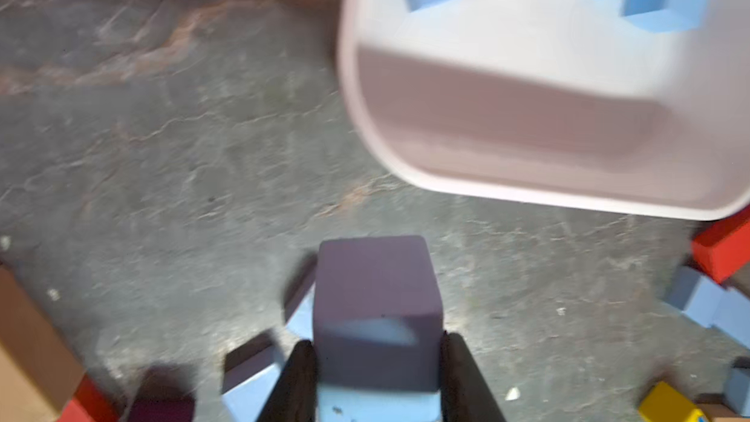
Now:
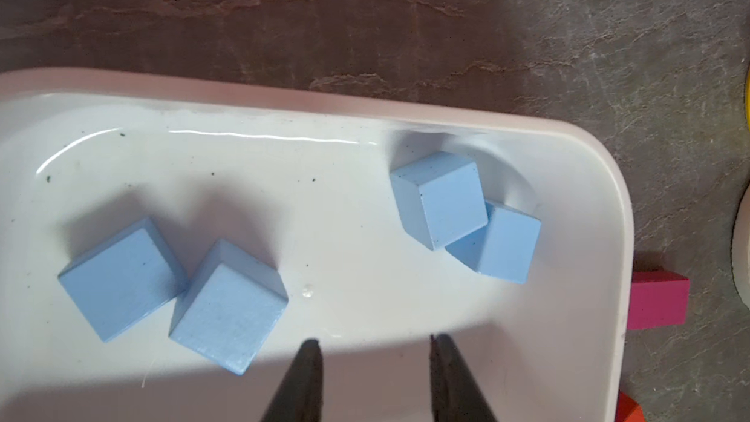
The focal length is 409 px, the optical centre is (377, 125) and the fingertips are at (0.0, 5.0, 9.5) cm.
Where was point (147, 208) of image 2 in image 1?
out of view
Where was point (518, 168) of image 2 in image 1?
out of view
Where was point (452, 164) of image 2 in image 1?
out of view
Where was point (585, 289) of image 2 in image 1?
out of view
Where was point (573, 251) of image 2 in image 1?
[749, 7]
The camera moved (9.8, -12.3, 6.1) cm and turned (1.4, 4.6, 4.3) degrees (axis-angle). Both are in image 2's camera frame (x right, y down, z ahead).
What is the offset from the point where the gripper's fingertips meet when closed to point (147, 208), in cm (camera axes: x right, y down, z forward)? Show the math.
Match in image 1: out of view, so can't triangulate
Estimated depth: about 15.9 cm
Right of the camera: about -8.9 cm
Down from the camera: about 3.0 cm
Offset = (right, down, depth) - fingertips = (-8.9, 3.0, 15.9) - (0.0, 5.0, 9.5) = (-8.9, -2.0, 6.4) cm
Would the fingertips close on that exact spot? no
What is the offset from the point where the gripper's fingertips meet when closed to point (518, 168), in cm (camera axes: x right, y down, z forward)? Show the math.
Match in image 1: out of view, so can't triangulate
Estimated depth: about 20.3 cm
Right of the camera = (x - centre x) * depth / focal length = (518 - 377) * 20.3 / 409 = 7.0 cm
Down from the camera = (y - centre y) * depth / focal length = (168 - 125) * 20.3 / 409 = 2.1 cm
Offset = (right, down, depth) - fingertips = (7.0, 2.1, 20.3) - (0.0, 5.0, 9.5) = (7.0, -2.9, 10.8) cm
Would the fingertips close on that exact spot? no
